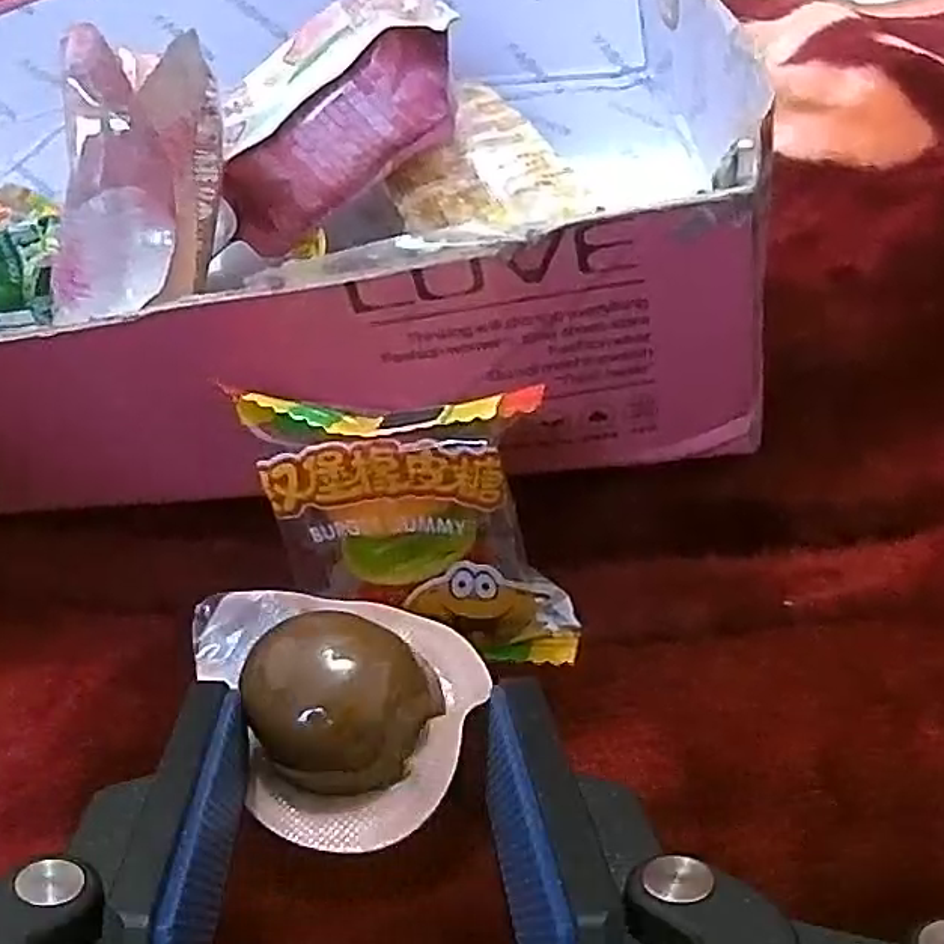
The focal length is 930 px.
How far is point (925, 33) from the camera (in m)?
0.271
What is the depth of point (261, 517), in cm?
18.1
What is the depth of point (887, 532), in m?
0.134
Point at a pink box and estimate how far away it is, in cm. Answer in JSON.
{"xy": [589, 23], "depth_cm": 25.1}
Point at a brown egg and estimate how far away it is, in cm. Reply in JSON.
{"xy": [338, 696], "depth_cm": 11.2}
